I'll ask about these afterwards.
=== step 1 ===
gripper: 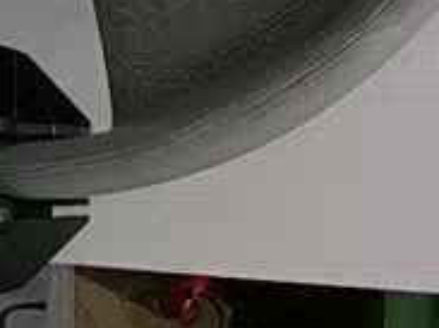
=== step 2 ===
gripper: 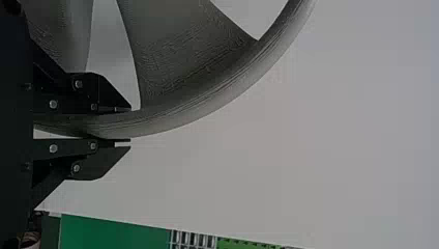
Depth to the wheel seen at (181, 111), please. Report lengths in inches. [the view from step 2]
Approximately 4.6in
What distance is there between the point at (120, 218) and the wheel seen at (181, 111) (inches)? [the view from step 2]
Approximately 11.2in
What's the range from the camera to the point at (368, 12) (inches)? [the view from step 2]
Approximately 11.9in
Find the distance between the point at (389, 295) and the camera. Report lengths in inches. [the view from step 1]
Approximately 19.1in
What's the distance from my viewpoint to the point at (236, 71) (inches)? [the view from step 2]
Approximately 4.5in
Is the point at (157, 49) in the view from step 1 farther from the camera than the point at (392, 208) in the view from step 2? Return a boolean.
False
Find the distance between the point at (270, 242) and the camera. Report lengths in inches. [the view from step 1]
Approximately 15.1in
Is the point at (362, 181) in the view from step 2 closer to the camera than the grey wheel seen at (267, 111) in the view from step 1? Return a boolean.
False
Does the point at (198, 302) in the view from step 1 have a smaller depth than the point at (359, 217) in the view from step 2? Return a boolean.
False
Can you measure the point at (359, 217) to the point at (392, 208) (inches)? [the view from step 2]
Approximately 1.8in
